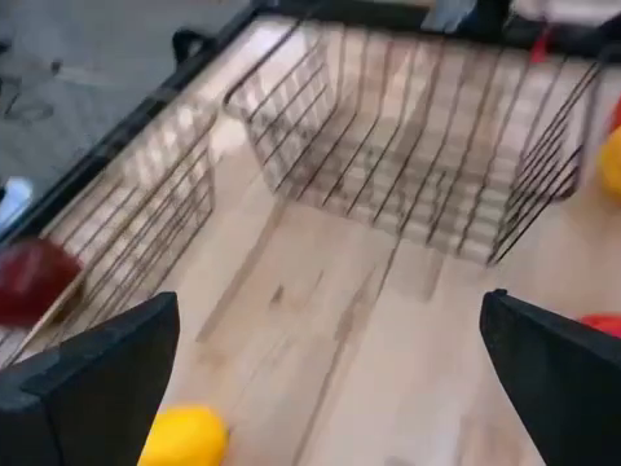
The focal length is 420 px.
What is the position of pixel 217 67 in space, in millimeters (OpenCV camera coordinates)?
(-139, -247, 622)

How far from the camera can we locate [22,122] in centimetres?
204.6

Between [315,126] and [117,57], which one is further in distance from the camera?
[117,57]

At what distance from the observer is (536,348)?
3.43 inches

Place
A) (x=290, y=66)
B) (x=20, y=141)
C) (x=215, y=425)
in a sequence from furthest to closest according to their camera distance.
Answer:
(x=20, y=141) > (x=290, y=66) > (x=215, y=425)

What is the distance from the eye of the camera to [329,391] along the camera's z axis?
324 millimetres

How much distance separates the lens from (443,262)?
0.391m

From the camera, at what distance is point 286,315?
367mm

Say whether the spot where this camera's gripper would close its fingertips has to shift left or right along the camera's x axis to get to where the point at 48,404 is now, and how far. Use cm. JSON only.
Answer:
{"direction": "left", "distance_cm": 4.3}

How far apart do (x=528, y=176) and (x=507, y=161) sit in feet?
0.095

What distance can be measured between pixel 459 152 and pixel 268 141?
0.224 metres

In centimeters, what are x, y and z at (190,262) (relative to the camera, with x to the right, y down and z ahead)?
(-11.8, 2.9, 40.7)

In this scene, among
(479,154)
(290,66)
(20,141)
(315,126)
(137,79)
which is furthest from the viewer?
(137,79)

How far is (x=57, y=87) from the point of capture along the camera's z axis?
224.5 cm

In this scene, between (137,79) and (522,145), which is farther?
(137,79)

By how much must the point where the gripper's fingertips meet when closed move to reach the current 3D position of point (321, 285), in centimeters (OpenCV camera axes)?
(0.4, 2.8, 27.3)

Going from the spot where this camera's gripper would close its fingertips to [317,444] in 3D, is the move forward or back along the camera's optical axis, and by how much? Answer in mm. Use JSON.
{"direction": "forward", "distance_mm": 191}

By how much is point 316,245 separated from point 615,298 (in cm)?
26.0

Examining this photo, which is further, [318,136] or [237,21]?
[237,21]

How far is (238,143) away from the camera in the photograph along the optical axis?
0.514 m

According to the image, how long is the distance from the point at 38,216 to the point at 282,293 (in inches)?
11.09

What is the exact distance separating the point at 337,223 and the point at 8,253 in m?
0.294

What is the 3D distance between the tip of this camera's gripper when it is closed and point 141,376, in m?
0.049

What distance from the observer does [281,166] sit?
48.3 centimetres

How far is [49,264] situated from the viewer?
13.40 inches

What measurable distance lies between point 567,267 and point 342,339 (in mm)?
214

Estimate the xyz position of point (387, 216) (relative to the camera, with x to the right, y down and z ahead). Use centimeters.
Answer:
(7.7, -1.6, 42.9)
